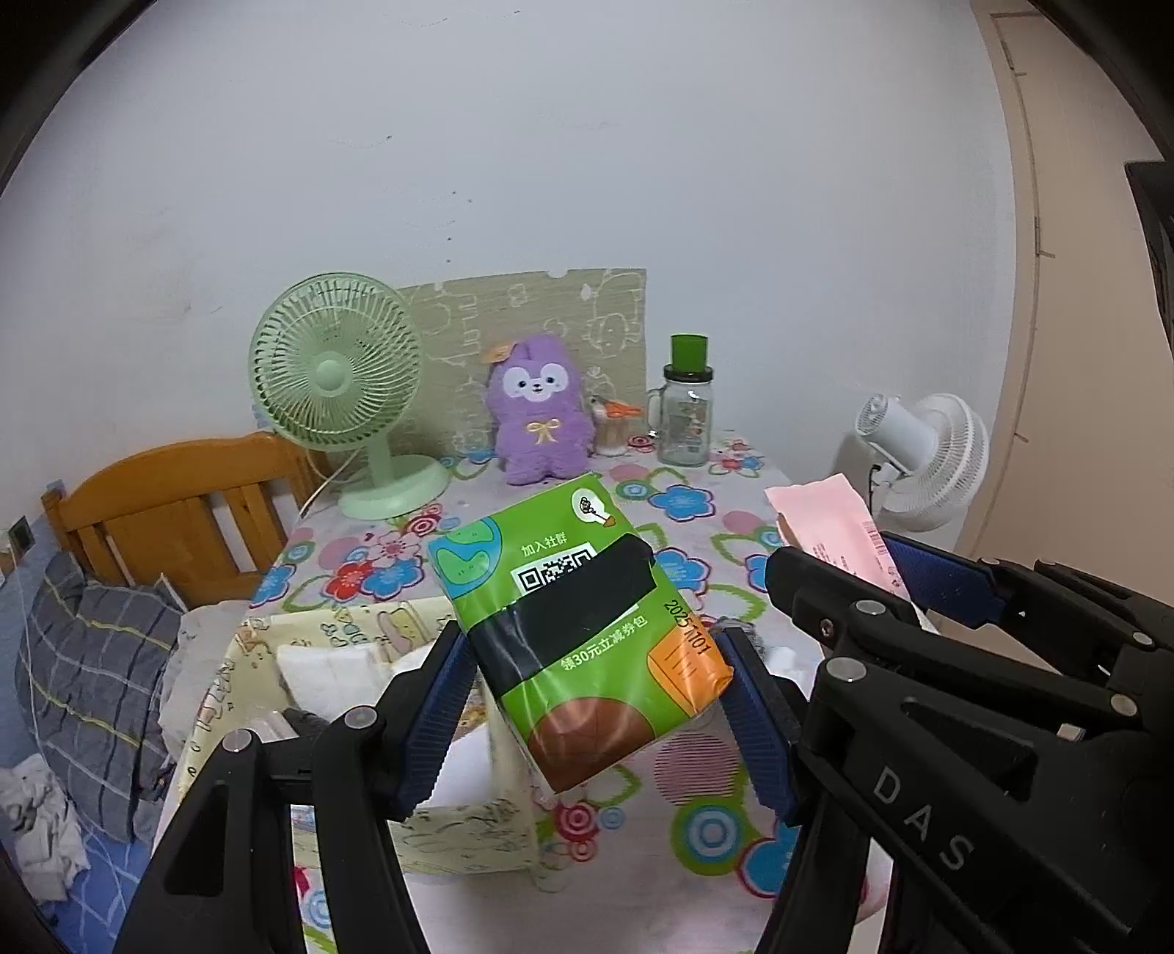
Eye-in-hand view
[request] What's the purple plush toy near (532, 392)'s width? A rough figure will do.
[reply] 12 cm
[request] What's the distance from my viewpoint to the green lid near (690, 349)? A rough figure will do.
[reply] 57 cm
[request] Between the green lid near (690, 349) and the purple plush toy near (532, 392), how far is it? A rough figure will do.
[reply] 22 cm
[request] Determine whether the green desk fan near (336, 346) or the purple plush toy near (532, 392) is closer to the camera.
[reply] The green desk fan
